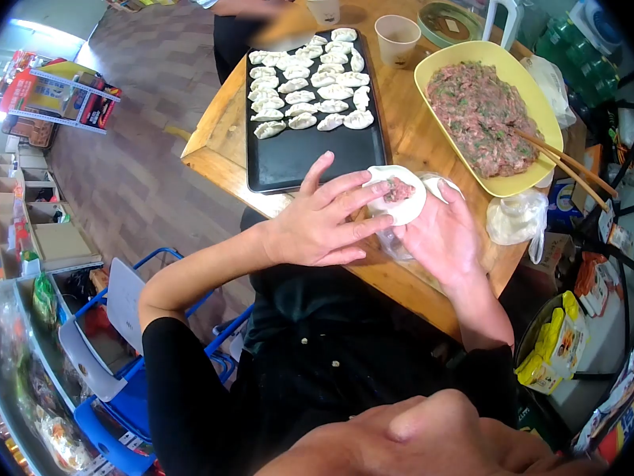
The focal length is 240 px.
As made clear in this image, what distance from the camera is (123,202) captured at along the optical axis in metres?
1.25

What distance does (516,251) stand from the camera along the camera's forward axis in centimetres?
32.9

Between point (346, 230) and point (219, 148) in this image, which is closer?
point (346, 230)

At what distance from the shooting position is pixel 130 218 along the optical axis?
123.4cm

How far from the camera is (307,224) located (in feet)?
0.85

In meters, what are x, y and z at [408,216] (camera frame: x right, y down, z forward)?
(0.109, -0.026, 0.277)

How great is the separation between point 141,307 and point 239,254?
0.19 m

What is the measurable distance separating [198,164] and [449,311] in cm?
53.5

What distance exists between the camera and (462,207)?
0.23m

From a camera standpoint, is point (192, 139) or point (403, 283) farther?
point (192, 139)

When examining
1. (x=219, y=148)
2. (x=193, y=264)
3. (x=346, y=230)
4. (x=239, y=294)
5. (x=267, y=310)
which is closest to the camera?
(x=346, y=230)

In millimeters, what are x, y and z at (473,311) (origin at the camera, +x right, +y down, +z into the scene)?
(222, 102, 280)

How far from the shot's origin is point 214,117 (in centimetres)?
41.2

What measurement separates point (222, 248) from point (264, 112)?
0.24 m

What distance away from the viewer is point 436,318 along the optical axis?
1.199 ft

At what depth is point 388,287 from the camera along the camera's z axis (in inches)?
14.77

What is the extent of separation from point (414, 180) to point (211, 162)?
14.09 inches

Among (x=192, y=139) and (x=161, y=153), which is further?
(x=161, y=153)

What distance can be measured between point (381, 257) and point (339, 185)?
0.18 meters

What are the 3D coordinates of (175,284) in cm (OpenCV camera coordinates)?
(-19.3, 6.2, 28.8)

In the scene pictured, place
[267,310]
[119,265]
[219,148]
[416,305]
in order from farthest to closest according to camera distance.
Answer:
[119,265] > [267,310] > [219,148] > [416,305]

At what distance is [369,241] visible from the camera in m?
0.38

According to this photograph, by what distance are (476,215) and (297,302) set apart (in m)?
0.35
